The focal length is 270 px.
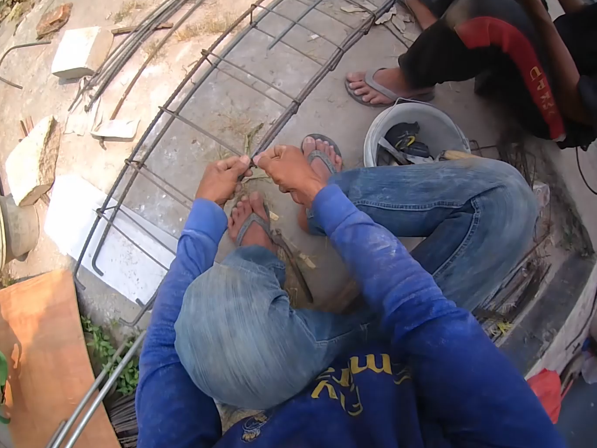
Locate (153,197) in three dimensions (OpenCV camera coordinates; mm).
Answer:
(-395, -78, 656)

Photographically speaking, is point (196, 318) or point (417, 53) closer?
point (196, 318)

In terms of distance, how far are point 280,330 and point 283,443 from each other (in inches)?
4.52

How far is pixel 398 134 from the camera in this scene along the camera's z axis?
55.9 centimetres

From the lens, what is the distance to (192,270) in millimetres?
376

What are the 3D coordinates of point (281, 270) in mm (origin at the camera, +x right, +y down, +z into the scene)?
(-37, 100, 576)

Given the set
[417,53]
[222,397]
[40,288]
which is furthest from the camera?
[40,288]

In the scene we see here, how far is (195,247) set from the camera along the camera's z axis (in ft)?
1.279

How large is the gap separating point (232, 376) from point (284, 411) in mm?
95

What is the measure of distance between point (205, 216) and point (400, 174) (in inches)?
13.11

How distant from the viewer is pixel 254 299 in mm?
237

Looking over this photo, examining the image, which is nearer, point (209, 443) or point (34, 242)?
point (209, 443)

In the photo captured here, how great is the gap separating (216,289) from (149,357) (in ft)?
0.591

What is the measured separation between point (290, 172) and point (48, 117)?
31.53 inches

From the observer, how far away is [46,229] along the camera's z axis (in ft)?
1.773

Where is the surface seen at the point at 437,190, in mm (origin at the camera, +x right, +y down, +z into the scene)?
(207, -51, 357)

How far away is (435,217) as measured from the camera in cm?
36.4

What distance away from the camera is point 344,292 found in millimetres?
608

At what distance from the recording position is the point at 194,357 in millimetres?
202

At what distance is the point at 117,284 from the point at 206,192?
1.391 feet

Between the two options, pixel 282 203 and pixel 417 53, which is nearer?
pixel 417 53

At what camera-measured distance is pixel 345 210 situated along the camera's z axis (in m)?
0.376

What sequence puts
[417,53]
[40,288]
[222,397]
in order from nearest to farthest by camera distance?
[222,397]
[417,53]
[40,288]
